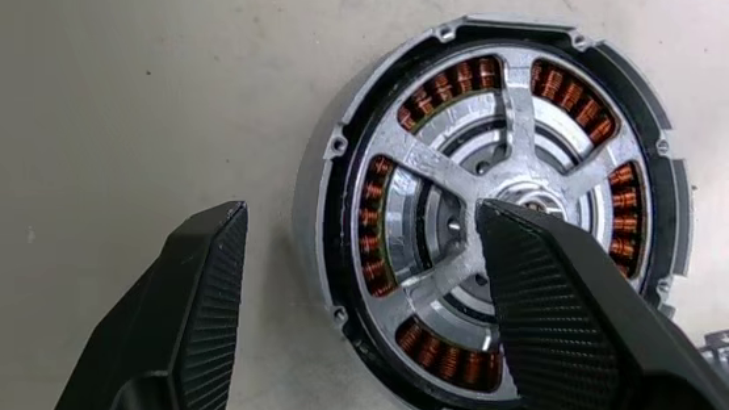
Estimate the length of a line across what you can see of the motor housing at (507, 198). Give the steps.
Physical span ≈ 9.1 cm
Endpoints: (341, 329), (649, 87)
Span in pixels = √((649 - 341)² + (329 - 87)²) = 392 px
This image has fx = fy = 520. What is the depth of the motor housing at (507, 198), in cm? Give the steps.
Depth = focal length × physical span / span in pixels = 520 × 9.1 / 392 = 12.1 cm
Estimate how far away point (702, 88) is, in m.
0.160
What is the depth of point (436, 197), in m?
0.114
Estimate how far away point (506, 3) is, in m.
0.144
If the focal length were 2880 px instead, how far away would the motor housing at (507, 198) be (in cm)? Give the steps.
Depth = focal length × physical span / span in pixels = 2880 × 9.1 / 392 = 66.9 cm
